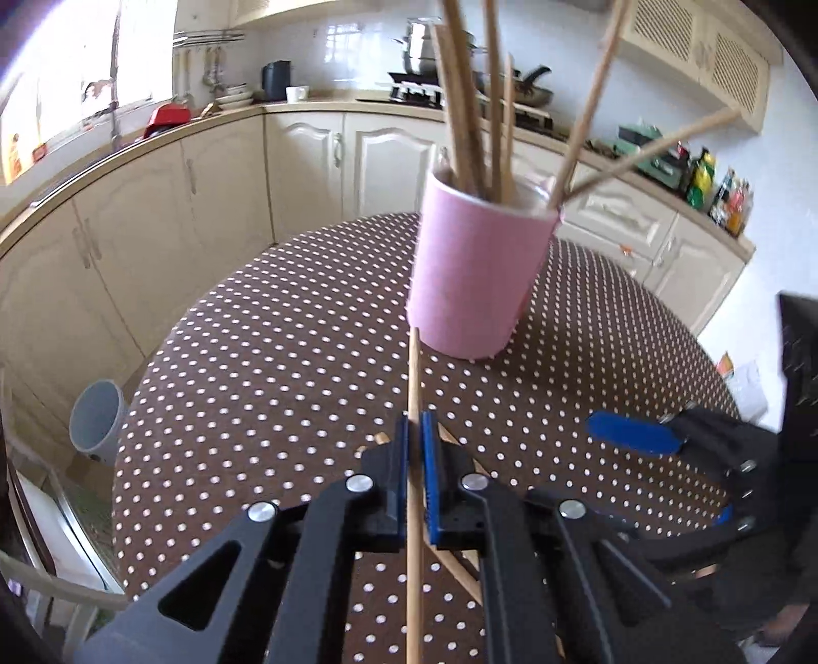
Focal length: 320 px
Q1. Before the grasp: does the pink cup at (478, 254) fit within a 20 cm grip aperture? Yes or no?
A1. yes

Q2. Give the depth of the pink cup at (478, 254) relative to the camera. I need it in centimetres.
A2. approx. 15.6 cm

Q3. So how far away from us is the chopstick at (572, 158) in this picture? I need it in centimetres.
A3. approx. 12.7 cm

